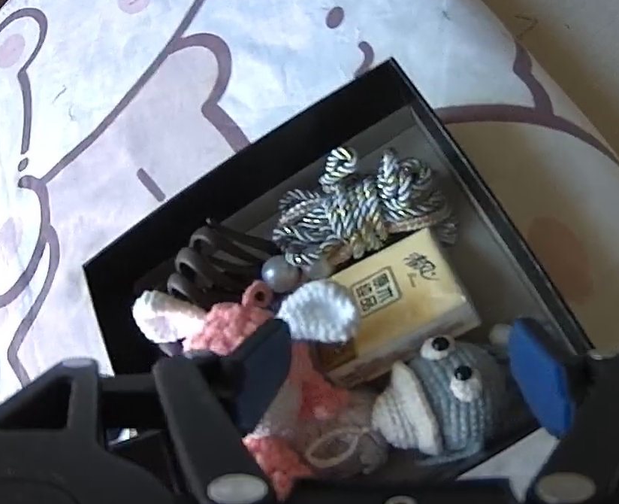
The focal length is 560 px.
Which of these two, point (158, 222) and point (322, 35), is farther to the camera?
point (322, 35)

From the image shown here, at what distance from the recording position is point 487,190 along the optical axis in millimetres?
211

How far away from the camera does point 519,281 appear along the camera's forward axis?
260mm

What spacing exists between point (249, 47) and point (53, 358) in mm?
256

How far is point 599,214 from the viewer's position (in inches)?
10.23

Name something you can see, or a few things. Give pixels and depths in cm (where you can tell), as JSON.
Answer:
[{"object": "bunny", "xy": [224, 323], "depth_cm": 22.4}, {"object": "owl", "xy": [447, 391], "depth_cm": 21.5}, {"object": "box", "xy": [477, 211]}, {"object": "yellow packet", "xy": [402, 293], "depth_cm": 24.2}]

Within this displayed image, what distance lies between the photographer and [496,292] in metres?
0.26

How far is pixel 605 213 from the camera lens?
259 millimetres

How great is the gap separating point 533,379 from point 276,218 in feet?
0.70

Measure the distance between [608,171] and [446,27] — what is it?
134 mm

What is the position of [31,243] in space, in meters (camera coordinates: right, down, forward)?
(-0.217, -0.001, 0.396)

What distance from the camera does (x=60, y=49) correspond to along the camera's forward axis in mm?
460

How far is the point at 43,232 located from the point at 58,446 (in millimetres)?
372

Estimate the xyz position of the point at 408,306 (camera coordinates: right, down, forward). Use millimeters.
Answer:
(42, 24, 236)

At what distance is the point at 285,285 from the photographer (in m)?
0.28

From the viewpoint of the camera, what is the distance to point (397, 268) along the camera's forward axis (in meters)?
0.25

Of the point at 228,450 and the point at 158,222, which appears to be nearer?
the point at 228,450

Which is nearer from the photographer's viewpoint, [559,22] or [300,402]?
[300,402]
